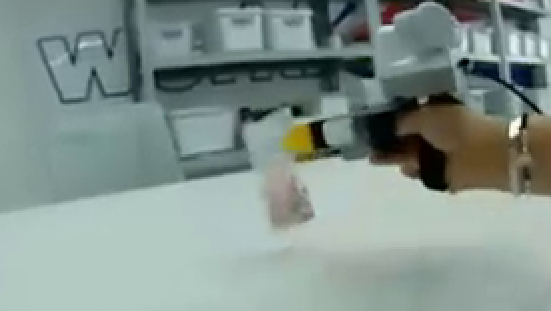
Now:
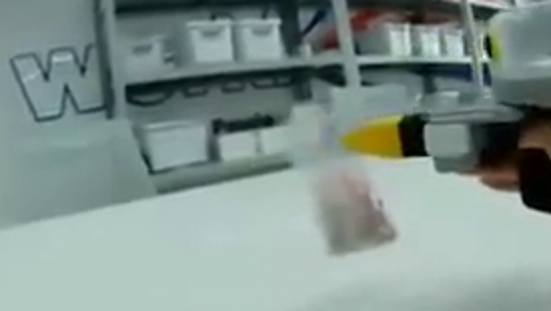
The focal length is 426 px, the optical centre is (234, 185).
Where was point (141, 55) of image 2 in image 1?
[171, 40]
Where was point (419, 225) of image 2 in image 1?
[461, 216]
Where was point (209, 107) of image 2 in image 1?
[237, 95]
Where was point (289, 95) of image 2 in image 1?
[317, 86]
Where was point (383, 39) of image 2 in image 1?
hidden
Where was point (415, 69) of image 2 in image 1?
hidden
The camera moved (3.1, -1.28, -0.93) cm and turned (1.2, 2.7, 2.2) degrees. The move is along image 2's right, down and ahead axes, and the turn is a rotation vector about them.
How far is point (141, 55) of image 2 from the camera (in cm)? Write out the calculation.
In image 1: (171, 40)
Lens distortion: too large to triangulate
Depth ≈ 241.4 cm
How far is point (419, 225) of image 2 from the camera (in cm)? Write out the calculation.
In image 1: (461, 216)
Lens distortion: too large to triangulate
Depth ≈ 52.5 cm
